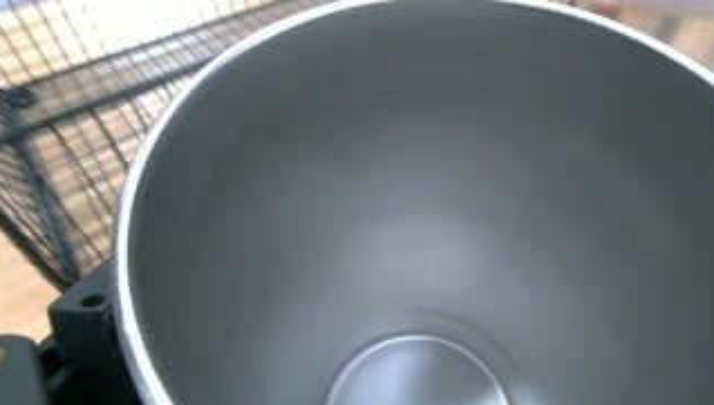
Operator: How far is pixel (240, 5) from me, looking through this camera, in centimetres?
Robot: 43.6 cm
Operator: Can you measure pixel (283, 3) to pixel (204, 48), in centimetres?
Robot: 9.0 cm
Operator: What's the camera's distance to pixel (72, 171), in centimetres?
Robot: 29.6 cm
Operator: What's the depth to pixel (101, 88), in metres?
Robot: 0.351 m
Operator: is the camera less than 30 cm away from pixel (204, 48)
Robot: no
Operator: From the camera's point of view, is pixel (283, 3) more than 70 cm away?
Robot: no
